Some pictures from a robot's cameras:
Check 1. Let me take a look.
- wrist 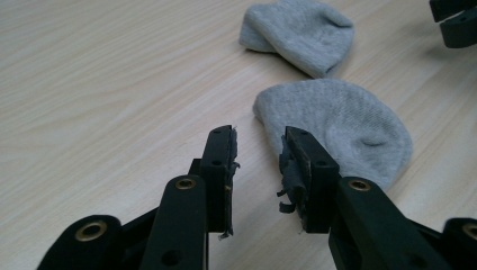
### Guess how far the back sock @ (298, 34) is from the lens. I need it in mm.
194

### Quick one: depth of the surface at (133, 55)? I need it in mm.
210

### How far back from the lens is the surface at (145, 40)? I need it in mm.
221

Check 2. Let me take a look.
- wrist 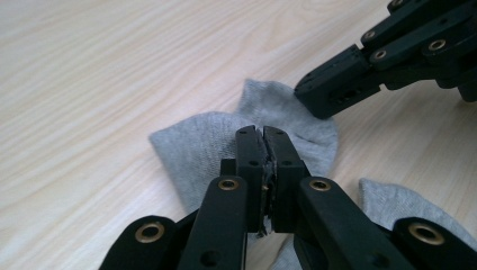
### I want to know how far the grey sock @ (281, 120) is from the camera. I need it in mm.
158

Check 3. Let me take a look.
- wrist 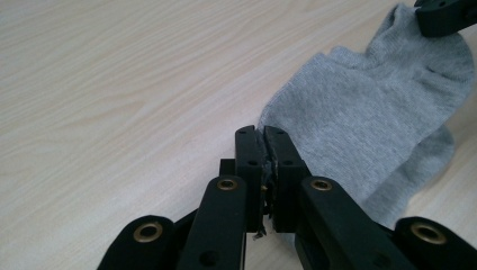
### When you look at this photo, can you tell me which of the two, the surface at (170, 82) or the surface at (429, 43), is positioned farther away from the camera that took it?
surface at (170, 82)

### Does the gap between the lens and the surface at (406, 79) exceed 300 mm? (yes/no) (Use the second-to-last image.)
No.

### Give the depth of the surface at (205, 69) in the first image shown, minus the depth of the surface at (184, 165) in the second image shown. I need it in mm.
82

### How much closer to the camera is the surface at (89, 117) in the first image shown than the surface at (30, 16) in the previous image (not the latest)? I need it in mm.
70

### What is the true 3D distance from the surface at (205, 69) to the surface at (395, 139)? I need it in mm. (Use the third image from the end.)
142

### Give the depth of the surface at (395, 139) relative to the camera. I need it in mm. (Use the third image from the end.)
120

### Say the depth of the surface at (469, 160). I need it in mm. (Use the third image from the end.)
146

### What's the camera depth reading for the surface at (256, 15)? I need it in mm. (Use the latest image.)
271

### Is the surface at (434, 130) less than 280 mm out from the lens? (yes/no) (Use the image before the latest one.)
Yes.

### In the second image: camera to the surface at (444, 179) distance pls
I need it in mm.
141

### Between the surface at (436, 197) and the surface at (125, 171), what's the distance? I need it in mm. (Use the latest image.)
212

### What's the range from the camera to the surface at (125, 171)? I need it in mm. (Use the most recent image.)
176

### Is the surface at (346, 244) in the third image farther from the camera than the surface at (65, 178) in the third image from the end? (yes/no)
No.

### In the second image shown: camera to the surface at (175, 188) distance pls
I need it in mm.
140

